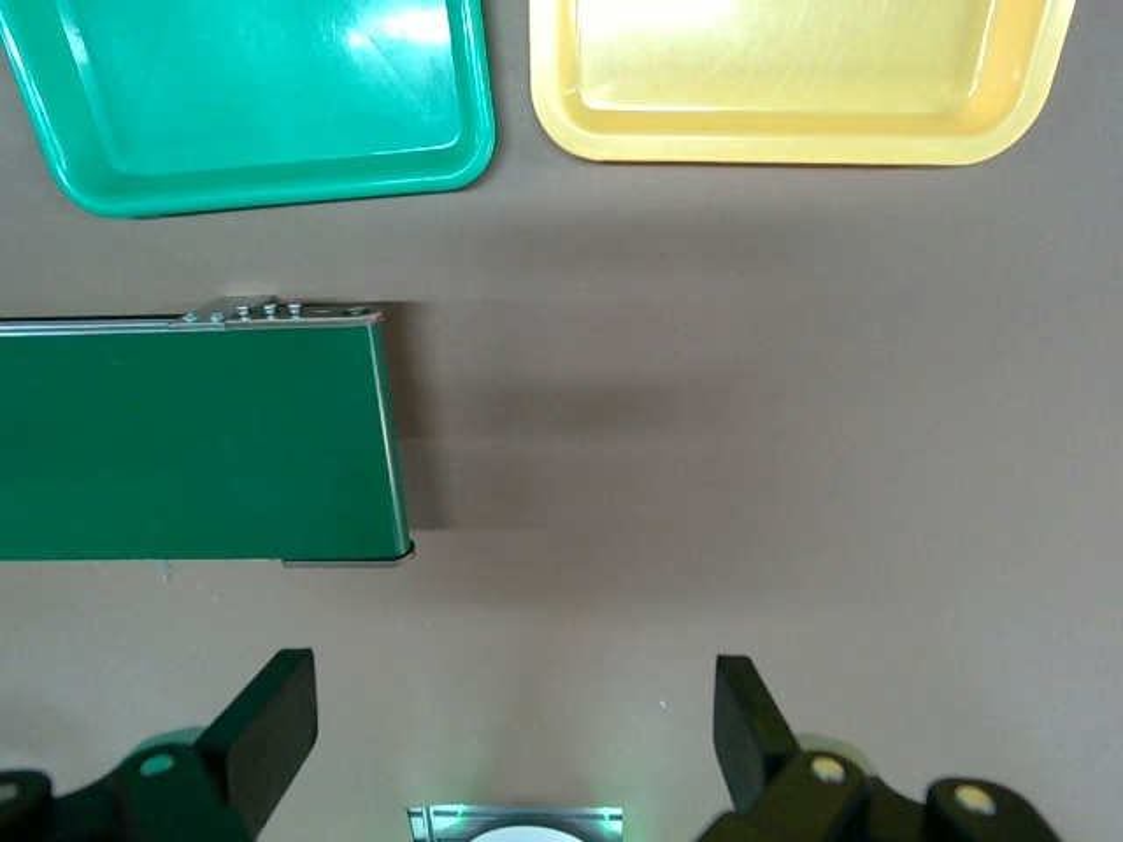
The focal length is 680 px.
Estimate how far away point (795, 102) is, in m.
0.372
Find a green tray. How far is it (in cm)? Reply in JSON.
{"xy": [185, 106], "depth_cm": 38.4}
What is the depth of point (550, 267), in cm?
41.5
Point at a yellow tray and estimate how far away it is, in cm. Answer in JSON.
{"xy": [637, 79], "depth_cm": 37.0}
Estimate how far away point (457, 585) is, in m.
0.516
